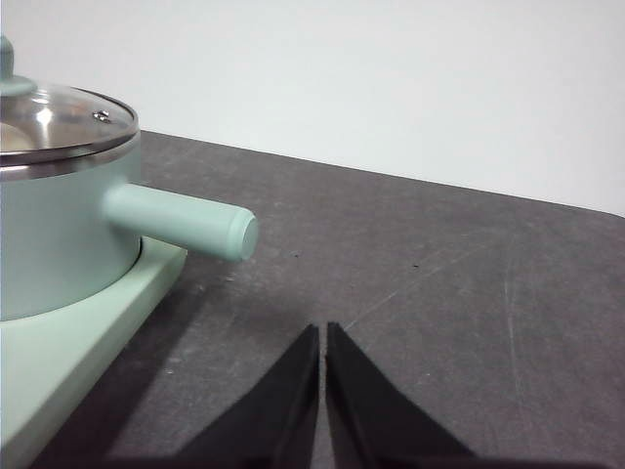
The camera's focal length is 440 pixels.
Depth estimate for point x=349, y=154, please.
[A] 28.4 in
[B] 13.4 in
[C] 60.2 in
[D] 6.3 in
A
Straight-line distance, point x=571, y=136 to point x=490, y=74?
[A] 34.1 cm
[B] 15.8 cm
B
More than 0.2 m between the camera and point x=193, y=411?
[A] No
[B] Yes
B
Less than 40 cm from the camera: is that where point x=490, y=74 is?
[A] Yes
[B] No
B
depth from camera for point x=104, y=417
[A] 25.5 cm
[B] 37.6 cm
A
